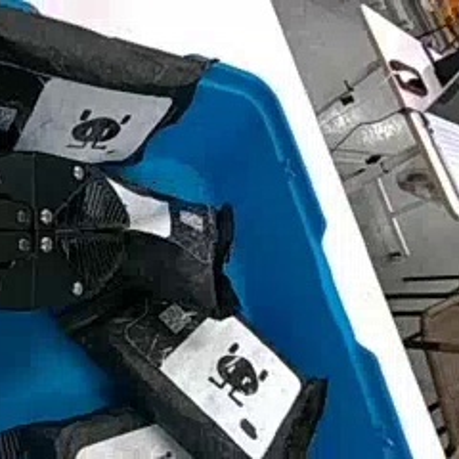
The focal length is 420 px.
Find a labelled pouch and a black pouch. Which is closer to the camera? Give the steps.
Labelled pouch: at (226, 396), depth ≈ 21.0 cm
Black pouch: at (33, 85), depth ≈ 16.4 cm
Comparison: 16.4 < 21.0
Closer to the camera: black pouch
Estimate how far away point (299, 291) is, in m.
0.282
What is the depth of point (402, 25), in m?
3.957
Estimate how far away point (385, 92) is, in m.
3.077
